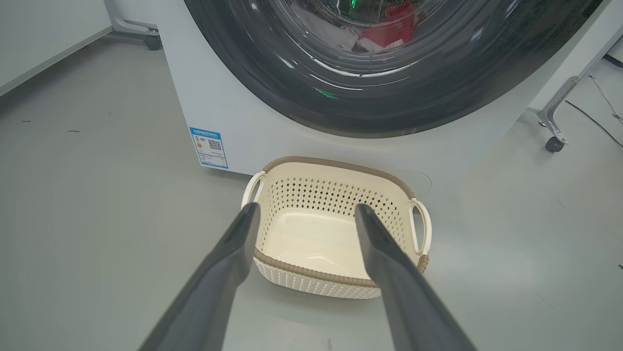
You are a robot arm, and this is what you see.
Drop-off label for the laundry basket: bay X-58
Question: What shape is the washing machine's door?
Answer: Round

Question: Work out how far the blue sticker at (x=209, y=146) is from the camera's viewpoint.
Answer: 20.6 in

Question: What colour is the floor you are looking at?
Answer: Grey

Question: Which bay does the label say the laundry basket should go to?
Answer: The laundry basket should go to bay X-58.

Question: Where along the depth axis is the washing machine door at (x=292, y=97), counting from the camera?
Answer: 14.2 in

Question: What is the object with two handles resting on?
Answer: The floor

